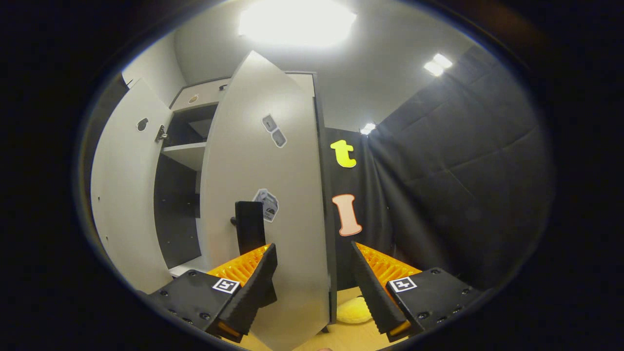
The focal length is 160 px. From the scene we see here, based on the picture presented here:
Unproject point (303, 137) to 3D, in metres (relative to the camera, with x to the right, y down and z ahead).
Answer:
(-0.020, -0.105, 0.336)

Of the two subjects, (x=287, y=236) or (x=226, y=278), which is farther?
(x=287, y=236)

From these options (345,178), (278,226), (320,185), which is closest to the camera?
(278,226)

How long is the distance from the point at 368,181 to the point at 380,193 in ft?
0.424

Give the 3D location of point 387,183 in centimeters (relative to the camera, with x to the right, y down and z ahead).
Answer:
(52.7, 3.5, 99.5)

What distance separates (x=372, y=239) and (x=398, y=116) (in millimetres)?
962

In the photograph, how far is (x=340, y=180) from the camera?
3.314ft

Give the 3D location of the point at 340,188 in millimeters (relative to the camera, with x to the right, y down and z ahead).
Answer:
(182, 72, 987)

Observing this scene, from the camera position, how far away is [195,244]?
19.08 inches

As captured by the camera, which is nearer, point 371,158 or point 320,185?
point 320,185

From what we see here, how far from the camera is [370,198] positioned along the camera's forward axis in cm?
100.8

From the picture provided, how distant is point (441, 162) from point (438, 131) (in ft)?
0.627

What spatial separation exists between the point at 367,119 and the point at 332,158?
721 mm

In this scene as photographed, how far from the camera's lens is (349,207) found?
946 millimetres

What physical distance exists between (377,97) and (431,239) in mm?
1480

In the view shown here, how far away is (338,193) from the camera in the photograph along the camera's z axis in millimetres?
972

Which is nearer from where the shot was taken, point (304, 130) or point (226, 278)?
point (226, 278)

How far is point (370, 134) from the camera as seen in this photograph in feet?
3.875

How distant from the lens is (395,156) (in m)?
0.927

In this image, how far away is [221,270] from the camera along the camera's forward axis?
8.1 cm

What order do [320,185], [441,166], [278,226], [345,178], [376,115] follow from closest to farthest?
[278,226] < [320,185] < [441,166] < [345,178] < [376,115]

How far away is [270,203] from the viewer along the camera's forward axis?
251 mm

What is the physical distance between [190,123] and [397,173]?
1.178m
